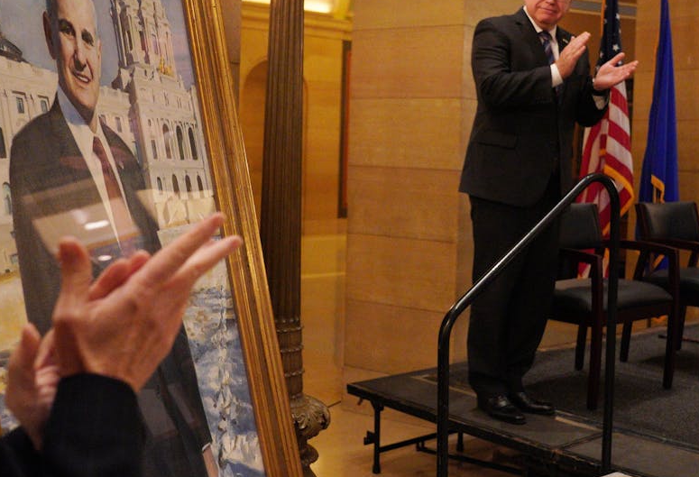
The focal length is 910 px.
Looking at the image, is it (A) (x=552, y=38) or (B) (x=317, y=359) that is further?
(B) (x=317, y=359)

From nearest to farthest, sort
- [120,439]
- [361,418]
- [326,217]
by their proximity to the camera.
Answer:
[120,439]
[361,418]
[326,217]

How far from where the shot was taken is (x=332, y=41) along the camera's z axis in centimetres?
1261

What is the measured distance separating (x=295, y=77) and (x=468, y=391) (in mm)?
1786

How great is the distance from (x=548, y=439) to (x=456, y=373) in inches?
39.4

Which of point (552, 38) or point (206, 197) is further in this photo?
point (552, 38)

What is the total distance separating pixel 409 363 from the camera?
189 inches

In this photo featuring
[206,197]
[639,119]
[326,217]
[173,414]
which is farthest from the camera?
[326,217]

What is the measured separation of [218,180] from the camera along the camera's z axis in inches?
74.5

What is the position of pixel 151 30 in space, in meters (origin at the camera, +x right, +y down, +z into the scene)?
(-0.36, -0.38, 1.68)

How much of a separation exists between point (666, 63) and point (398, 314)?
94.7 inches

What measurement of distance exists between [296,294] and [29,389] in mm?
1575

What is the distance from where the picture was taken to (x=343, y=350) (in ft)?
18.3

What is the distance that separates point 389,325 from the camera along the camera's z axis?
4881 mm

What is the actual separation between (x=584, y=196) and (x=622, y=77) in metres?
1.78

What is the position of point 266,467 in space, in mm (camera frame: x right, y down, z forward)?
(-168, 470, 1893)

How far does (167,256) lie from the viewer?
0.77 metres

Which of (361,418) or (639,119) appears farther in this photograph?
(639,119)

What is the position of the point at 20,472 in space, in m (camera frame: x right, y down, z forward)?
(-0.24, 0.17, 0.67)

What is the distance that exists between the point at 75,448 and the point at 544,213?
2713mm

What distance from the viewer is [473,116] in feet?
15.1

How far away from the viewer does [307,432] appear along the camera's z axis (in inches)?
91.8

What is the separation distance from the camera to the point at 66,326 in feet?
2.46
